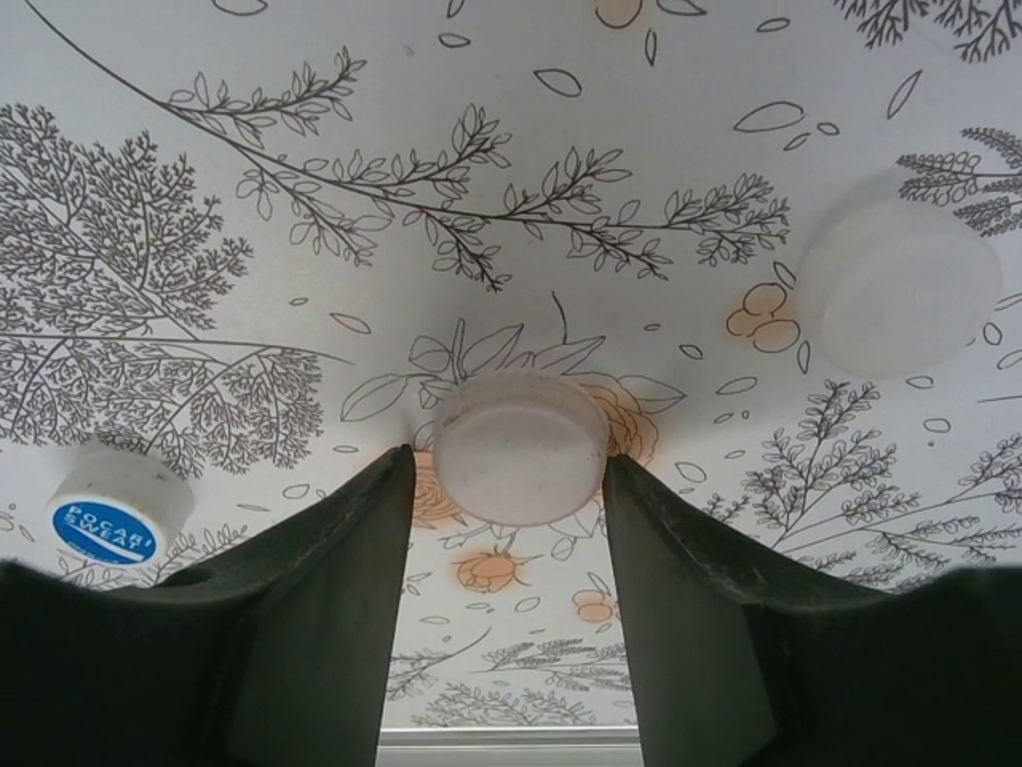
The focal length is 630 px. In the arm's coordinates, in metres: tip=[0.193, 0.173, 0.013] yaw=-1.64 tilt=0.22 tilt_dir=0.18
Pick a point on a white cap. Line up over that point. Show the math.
White cap: at (519, 449)
Where the gripper would land: (506, 461)
Error right in the picture ≈ 0.003 m
Error up in the picture ≈ 0.011 m
Picture right, in the arm's axes = (cos(yaw), sin(yaw)) = (cos(-1.64), sin(-1.64)) = (-0.069, -0.998)
Picture up, in the arm's axes = (-sin(yaw), cos(yaw)) = (0.998, -0.069)
Move = error right × picture right + error up × picture up = 0.003 × (-0.069, -0.998) + 0.011 × (0.998, -0.069) = (0.011, -0.004) m
New position = tip + move = (0.193, 0.173) + (0.011, -0.004) = (0.204, 0.169) m
Distance to move = √(0.011² + (-0.004)²) = 0.012 m
Already lined up (within 0.02 m)? 0.012 < 0.02, so yes
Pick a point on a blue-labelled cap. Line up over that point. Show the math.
Blue-labelled cap: at (120, 512)
Where the gripper would land: (506, 461)
Error right in the picture ≈ -0.092 m
Error up in the picture ≈ -0.011 m
Picture right, in the arm's axes = (cos(yaw), sin(yaw)) = (cos(-1.64), sin(-1.64)) = (-0.069, -0.998)
Picture up, in the arm's axes = (-sin(yaw), cos(yaw)) = (0.998, -0.069)
Move = error right × picture right + error up × picture up = -0.092 × (-0.069, -0.998) + (-0.011) × (0.998, -0.069) = (-0.005, 0.093) m
New position = tip + move = (0.193, 0.173) + (-0.005, 0.093) = (0.188, 0.266) m
Distance to move = √((-0.005)² + 0.093²) = 0.093 m
Already lined up (within 0.02 m)? 0.093 ≥ 0.02, so no
